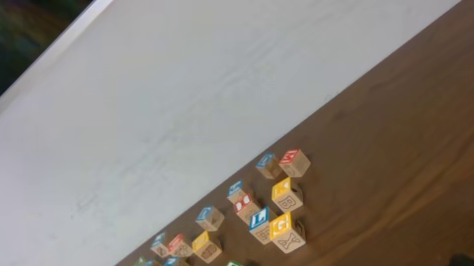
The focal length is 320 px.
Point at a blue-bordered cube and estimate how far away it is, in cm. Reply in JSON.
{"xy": [266, 216], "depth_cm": 39.6}
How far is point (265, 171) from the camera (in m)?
0.514
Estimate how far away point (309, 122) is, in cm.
58.1
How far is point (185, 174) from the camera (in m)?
0.634
